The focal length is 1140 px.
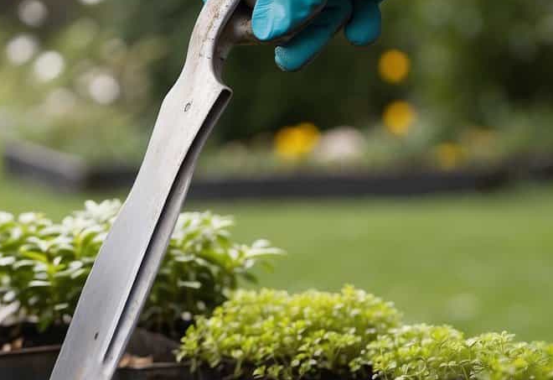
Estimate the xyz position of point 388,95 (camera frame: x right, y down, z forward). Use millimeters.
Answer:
(1188, -1006, 12113)

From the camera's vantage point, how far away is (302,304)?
6.93 ft

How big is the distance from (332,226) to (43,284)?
17.9 ft

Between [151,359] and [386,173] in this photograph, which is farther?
[386,173]

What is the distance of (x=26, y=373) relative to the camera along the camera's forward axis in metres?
2.16

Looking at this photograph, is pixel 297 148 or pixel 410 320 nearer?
pixel 410 320

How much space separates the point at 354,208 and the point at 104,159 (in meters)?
2.27

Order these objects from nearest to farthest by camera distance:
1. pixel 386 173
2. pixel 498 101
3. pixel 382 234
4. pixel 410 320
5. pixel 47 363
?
pixel 47 363, pixel 410 320, pixel 382 234, pixel 386 173, pixel 498 101

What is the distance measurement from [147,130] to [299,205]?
8.30ft

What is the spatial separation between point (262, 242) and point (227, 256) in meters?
0.13

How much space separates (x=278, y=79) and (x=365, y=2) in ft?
29.6

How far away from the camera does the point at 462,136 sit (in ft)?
33.4

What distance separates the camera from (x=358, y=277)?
20.1 feet

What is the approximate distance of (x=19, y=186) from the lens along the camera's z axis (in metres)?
9.47

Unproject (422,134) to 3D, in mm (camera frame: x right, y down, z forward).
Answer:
(1273, -482, 9944)

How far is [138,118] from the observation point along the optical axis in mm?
10986

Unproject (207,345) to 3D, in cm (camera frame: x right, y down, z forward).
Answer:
(-13, 29, 210)

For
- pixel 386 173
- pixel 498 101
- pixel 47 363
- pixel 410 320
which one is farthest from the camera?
pixel 498 101

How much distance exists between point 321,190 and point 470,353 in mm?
7263

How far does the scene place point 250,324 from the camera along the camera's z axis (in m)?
2.14

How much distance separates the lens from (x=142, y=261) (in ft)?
5.04

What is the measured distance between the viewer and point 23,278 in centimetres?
241

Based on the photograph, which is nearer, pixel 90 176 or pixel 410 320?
pixel 410 320
